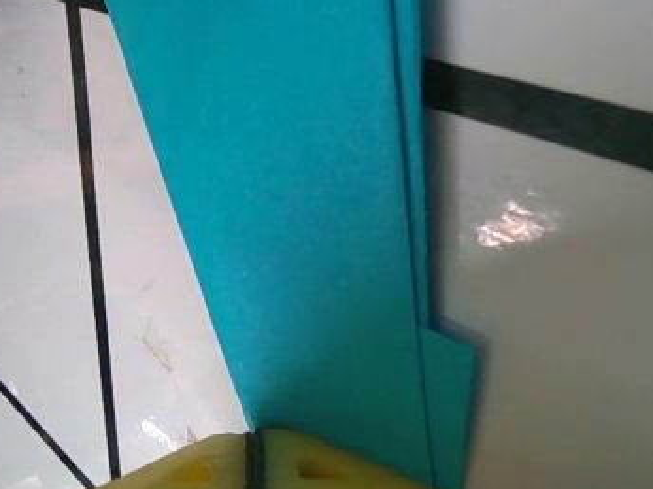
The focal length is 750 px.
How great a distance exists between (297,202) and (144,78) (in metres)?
0.03

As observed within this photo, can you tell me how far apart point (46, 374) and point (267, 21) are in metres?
0.11

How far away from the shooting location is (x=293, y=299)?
0.08 m

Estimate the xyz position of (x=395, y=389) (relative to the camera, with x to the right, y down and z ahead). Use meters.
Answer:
(0.007, 0.014, 0.077)

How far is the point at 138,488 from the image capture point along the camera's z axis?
75 mm

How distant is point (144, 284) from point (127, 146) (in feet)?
0.07

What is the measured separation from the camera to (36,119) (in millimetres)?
116

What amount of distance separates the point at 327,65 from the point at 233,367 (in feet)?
0.14

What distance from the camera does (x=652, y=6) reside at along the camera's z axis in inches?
1.93

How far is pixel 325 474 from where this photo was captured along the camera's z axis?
8.1 cm

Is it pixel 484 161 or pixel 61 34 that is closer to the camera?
pixel 484 161

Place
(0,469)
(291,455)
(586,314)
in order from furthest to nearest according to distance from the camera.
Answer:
(0,469)
(291,455)
(586,314)

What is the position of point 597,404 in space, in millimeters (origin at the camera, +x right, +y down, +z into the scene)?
(21, 13, 62)

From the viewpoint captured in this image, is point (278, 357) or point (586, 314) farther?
point (278, 357)

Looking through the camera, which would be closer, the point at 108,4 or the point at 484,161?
the point at 484,161

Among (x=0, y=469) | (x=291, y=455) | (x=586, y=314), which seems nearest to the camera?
(x=586, y=314)

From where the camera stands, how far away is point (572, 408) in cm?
6.4

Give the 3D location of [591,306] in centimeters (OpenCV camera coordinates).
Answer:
(2.0, 0.5, 6.0)

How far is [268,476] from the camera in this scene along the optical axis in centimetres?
7.9

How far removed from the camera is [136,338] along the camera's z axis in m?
0.12

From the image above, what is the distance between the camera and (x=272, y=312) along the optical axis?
85 mm

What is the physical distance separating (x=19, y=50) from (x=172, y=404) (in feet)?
0.20
